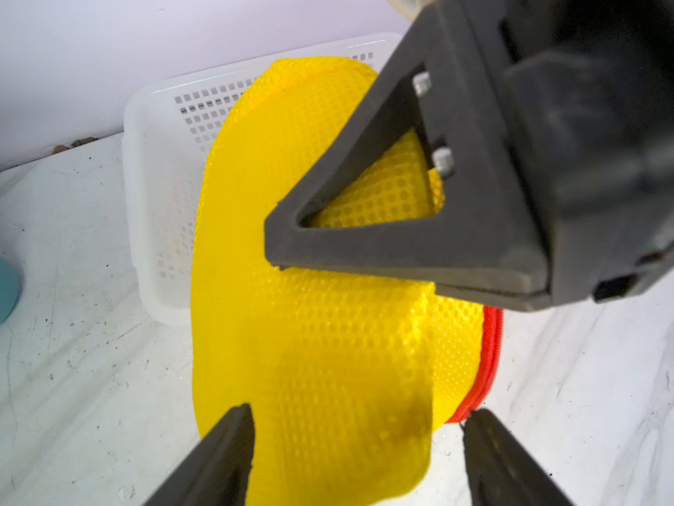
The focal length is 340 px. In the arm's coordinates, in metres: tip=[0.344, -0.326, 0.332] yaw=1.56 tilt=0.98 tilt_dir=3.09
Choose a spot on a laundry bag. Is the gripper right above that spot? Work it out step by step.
Laundry bag: at (332, 345)
Where the gripper would land: (363, 427)
Gap right in the picture ≈ -0.009 m
Gap up in the picture ≈ 0.021 m
Picture right, in the arm's axes = (cos(yaw), sin(yaw)) = (cos(1.56), sin(1.56)) = (0.011, 1.000)
Picture up, in the arm's axes = (-sin(yaw), cos(yaw)) = (-1.000, 0.011)
Move = gap right · picture right + gap up · picture up = -0.009 · (0.011, 1.000) + 0.021 · (-1.000, 0.011) = (-0.021, -0.009) m
New position = tip + move = (0.344, -0.326) + (-0.021, -0.009) = (0.323, -0.335) m
Length of the move = √((-0.021)² + (-0.009)²) = 0.023 m
Lined up (within 0.02 m)? 0.023 ≥ 0.02, so no
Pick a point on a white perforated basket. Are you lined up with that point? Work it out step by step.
White perforated basket: at (150, 146)
Where the gripper would land: (363, 427)
Gap right in the picture ≈ -0.227 m
Gap up in the picture ≈ 0.265 m
Picture right, in the arm's axes = (cos(yaw), sin(yaw)) = (cos(1.56), sin(1.56)) = (0.011, 1.000)
Picture up, in the arm's axes = (-sin(yaw), cos(yaw)) = (-1.000, 0.011)
Move = gap right · picture right + gap up · picture up = -0.227 · (0.011, 1.000) + 0.265 · (-1.000, 0.011) = (-0.267, -0.224) m
New position = tip + move = (0.344, -0.326) + (-0.267, -0.224) = (0.077, -0.550) m
Length of the move = √((-0.267)² + (-0.224)²) = 0.349 m
Lined up (within 0.02 m)? 0.349 ≥ 0.02, so no
